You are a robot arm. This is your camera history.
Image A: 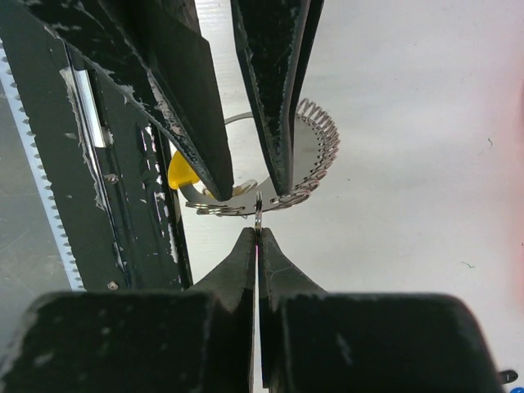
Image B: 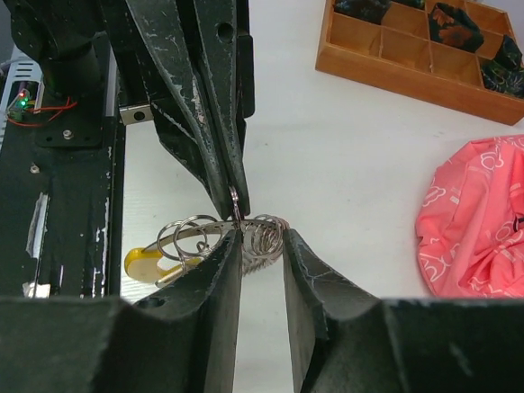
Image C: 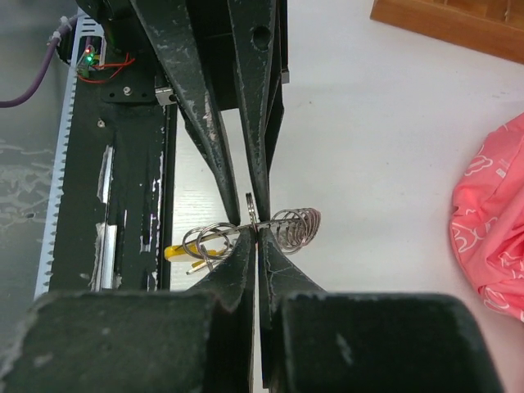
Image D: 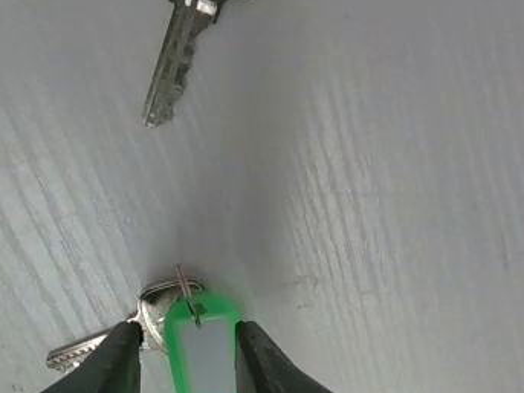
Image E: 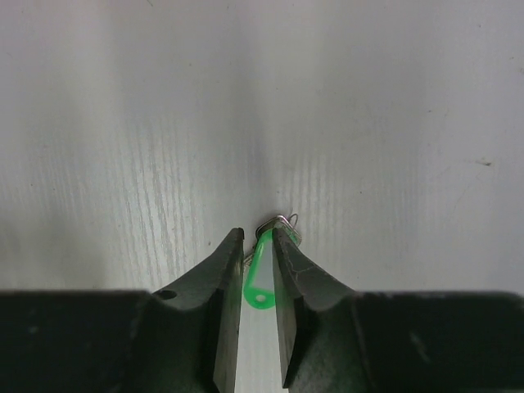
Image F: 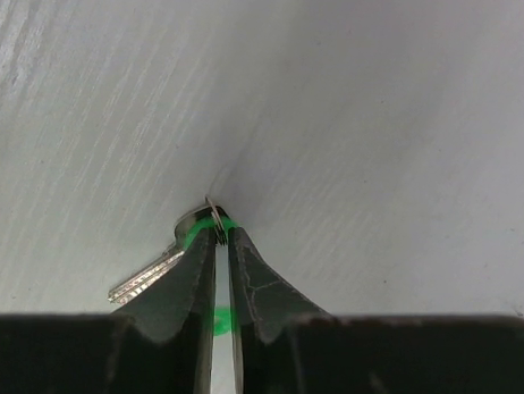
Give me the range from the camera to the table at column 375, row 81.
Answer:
149 millimetres
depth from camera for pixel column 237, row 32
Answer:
133 millimetres
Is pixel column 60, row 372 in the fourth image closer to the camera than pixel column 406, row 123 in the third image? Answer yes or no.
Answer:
yes
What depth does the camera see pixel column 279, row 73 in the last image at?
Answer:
141 millimetres
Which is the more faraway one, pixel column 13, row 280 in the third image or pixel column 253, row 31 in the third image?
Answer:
pixel column 13, row 280 in the third image
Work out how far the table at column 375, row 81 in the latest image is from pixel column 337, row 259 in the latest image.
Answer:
67 millimetres
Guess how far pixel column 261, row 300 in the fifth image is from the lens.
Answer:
183 millimetres
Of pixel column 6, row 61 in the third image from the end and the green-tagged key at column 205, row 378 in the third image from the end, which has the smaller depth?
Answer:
pixel column 6, row 61 in the third image from the end
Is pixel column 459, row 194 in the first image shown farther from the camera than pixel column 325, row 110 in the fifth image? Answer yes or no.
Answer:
yes
